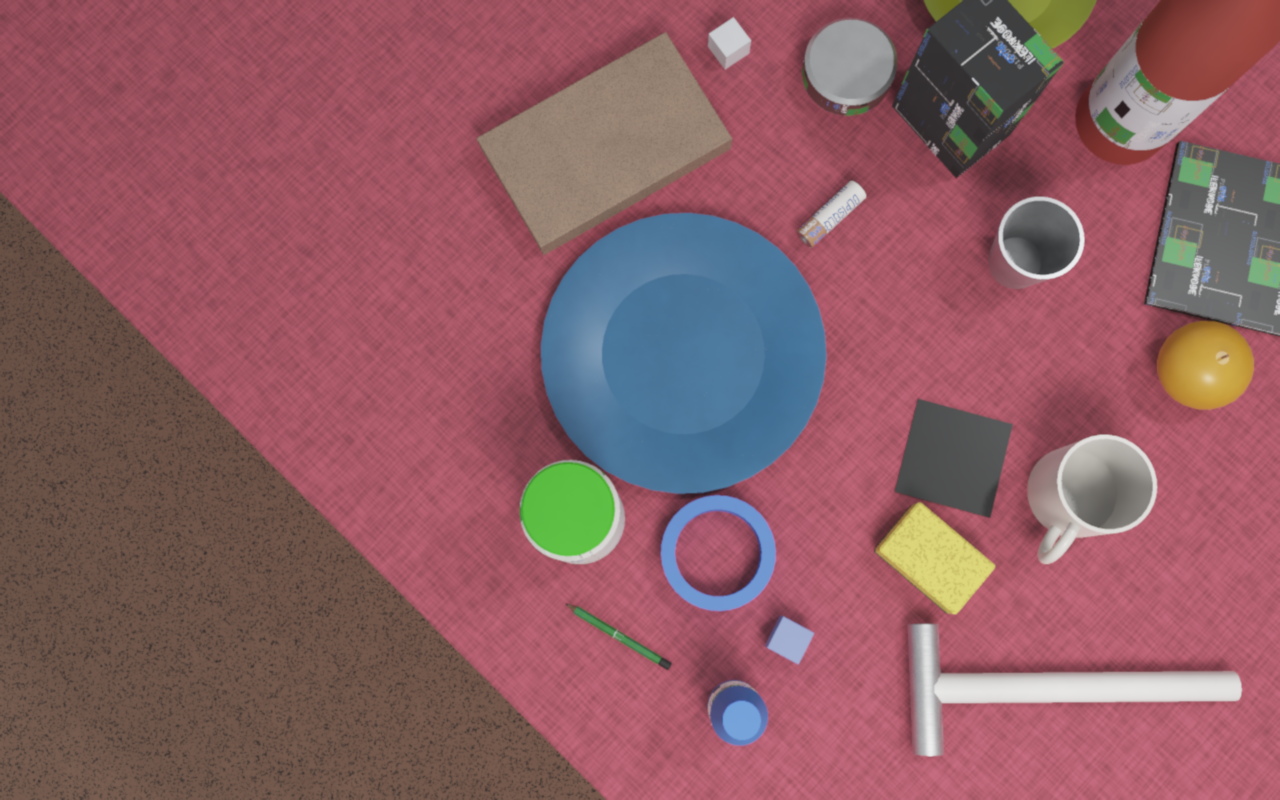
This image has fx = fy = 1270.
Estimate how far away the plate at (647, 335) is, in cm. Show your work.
Physical size ≈ 25.6 cm
Opposite edges: (557, 290), (810, 416)
Size in the image = √((810 − 557)² + (416 − 290)²) = 283 px
Distance = focal length × physical size / size in the image = 1270 × 25.6 / 283 = 114.9 cm
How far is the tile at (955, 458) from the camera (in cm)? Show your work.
Physical size ≈ 8.7 cm
Opposite edges: (906, 446), (1001, 470)
Size in the image = √((1001 − 906)² + (470 − 446)²) = 98 px
Distance = focal length × physical size / size in the image = 1270 × 8.7 / 98 = 112.7 cm
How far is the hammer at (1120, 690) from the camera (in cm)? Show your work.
Physical size ≈ 28.0 cm
Opposite edges: (910, 690), (1240, 690)
Size in the image = 1240 − 910 = 330 px
Distance = focal length × physical size / size in the image = 1270 × 28.0 / 330 = 107.8 cm
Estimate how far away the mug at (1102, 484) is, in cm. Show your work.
Physical size ≈ 10.5 cm
Opposite edges: (1034, 514), (1150, 464)
Size in the image = √((1150 − 1034)² + (514 − 464)²) = 126 px
Distance = focal length × physical size / size in the image = 1270 × 10.5 / 126 = 105.8 cm
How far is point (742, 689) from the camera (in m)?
1.034
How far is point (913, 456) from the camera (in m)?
1.142
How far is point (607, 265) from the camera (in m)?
1.164
